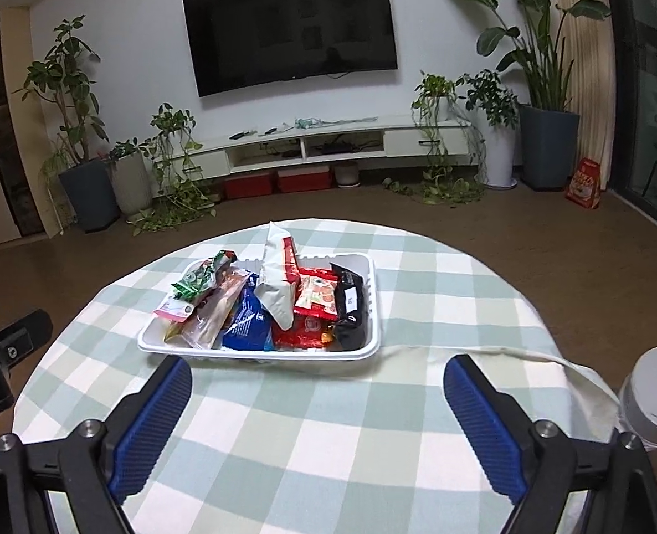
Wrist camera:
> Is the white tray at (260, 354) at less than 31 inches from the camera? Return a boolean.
true
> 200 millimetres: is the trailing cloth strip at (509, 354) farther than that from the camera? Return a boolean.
true
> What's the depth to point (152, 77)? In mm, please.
about 1903 millimetres
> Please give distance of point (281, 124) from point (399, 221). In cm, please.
about 109.2 centimetres
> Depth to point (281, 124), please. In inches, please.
about 84.2 inches
